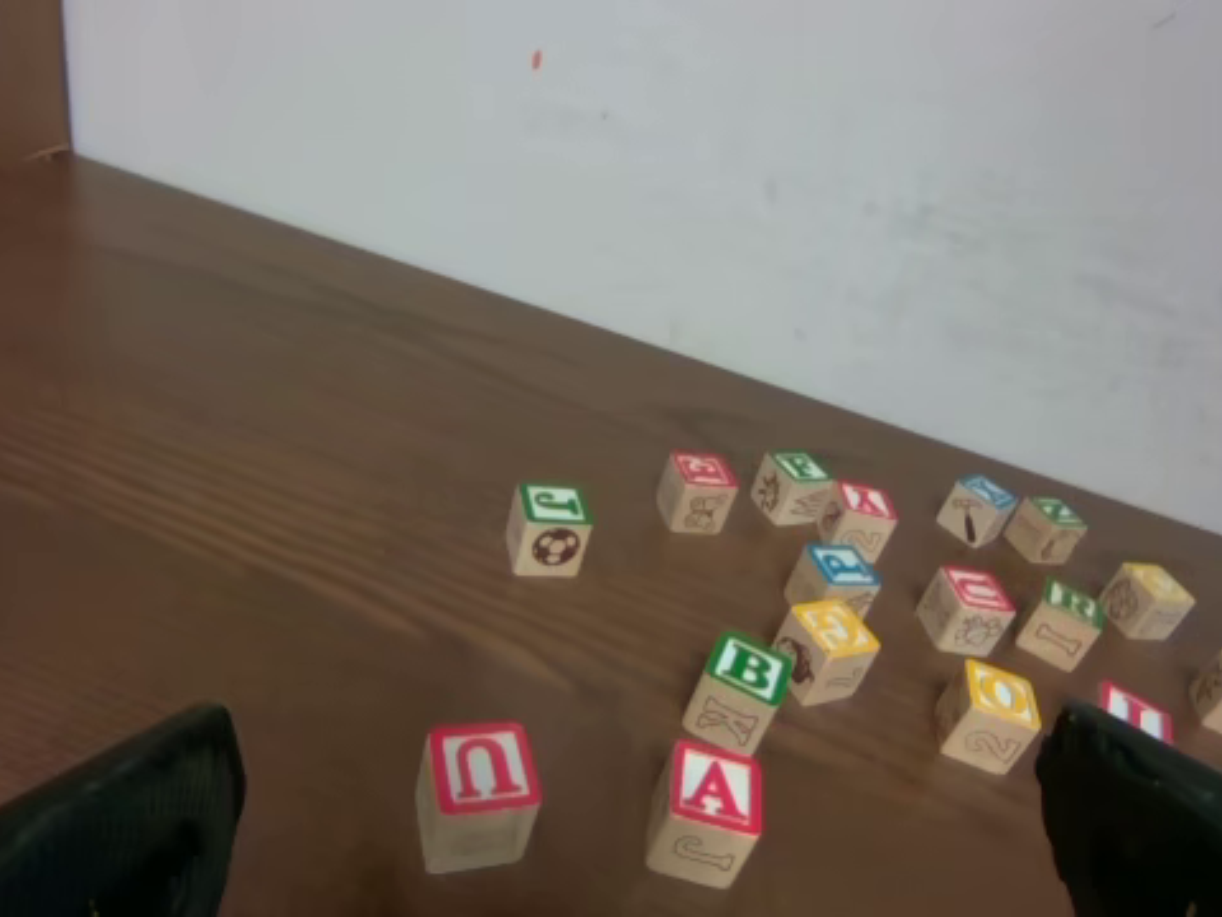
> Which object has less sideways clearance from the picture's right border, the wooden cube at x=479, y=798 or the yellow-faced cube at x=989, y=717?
The yellow-faced cube
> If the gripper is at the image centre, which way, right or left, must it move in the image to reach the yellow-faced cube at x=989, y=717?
Right
